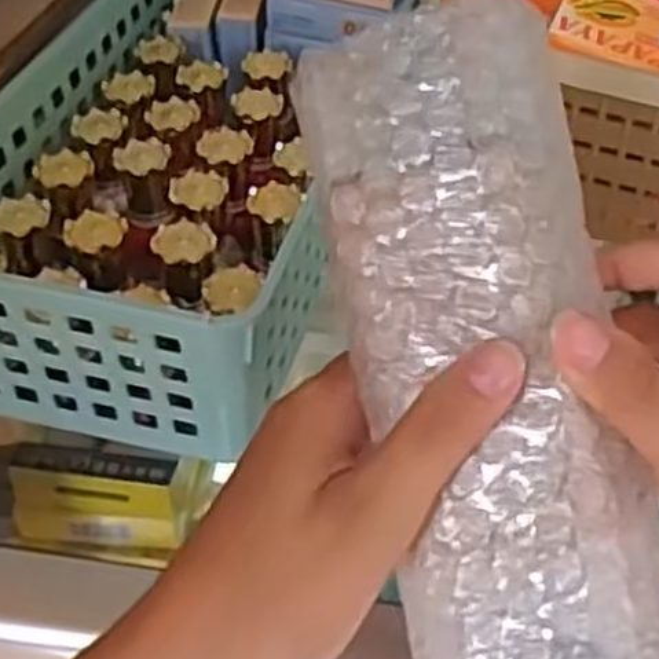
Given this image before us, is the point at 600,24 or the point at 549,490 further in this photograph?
the point at 600,24

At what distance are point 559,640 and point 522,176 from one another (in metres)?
0.112

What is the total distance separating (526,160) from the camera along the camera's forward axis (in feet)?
0.835

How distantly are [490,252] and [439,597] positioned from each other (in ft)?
0.285

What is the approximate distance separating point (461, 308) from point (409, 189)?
33 mm

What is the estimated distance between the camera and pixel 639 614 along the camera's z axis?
0.254 m

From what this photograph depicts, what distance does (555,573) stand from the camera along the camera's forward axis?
25.3 cm

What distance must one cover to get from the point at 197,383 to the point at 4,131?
0.134 m

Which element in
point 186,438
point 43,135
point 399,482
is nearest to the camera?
point 399,482

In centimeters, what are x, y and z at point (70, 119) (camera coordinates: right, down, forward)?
(-10.8, -9.0, 44.5)

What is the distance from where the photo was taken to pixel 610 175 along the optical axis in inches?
17.19

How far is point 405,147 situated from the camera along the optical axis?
0.855ft

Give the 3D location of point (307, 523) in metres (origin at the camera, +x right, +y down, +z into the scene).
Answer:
(-0.004, 0.046, 0.260)

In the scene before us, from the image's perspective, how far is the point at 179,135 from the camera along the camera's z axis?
17.05 inches

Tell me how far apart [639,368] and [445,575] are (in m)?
0.071

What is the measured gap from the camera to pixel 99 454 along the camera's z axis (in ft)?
1.843

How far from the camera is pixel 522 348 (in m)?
0.252

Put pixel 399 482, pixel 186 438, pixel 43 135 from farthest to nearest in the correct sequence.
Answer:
pixel 43 135 → pixel 186 438 → pixel 399 482

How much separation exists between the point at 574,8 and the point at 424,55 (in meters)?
0.179

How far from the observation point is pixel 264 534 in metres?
0.264

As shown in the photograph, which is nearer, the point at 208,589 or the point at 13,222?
the point at 208,589

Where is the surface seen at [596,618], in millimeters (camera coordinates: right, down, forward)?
(64, 68, 250)

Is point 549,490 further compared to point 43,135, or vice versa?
point 43,135
